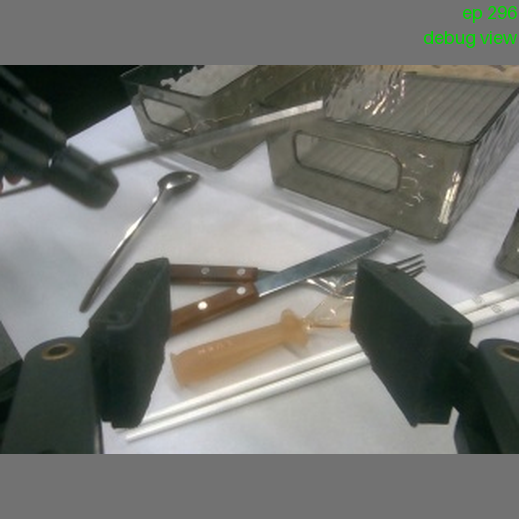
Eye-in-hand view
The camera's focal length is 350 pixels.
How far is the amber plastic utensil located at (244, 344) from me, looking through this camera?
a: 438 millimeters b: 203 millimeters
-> b
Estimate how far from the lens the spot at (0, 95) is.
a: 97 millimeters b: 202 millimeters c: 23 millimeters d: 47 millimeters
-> b
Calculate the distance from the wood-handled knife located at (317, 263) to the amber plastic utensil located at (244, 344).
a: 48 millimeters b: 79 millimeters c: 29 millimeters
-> b
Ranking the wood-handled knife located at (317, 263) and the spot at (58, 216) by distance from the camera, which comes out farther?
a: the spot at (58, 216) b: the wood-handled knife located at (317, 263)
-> a
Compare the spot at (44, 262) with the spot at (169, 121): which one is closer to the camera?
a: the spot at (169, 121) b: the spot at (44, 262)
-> b
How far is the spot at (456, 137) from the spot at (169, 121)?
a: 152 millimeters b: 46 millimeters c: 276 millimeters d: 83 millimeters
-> c
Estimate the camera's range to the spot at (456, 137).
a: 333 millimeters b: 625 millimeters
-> a
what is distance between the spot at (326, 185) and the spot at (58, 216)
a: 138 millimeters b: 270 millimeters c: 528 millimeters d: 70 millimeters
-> b
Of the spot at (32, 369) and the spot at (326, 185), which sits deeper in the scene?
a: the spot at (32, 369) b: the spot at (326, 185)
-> b
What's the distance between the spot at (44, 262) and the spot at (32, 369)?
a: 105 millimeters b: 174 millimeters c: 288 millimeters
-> c
